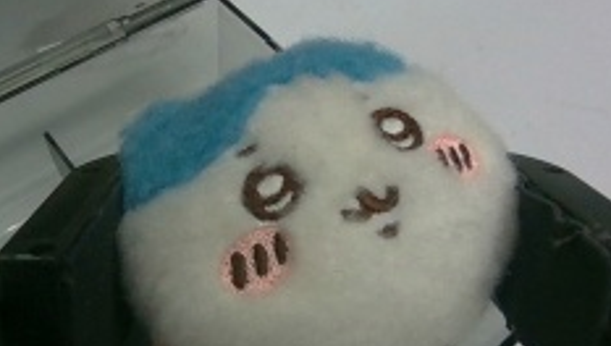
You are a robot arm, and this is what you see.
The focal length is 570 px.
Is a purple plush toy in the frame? no
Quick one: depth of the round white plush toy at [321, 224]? 2.6 in
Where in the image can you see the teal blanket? I can't spot any teal blanket.
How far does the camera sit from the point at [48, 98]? 6.1 in
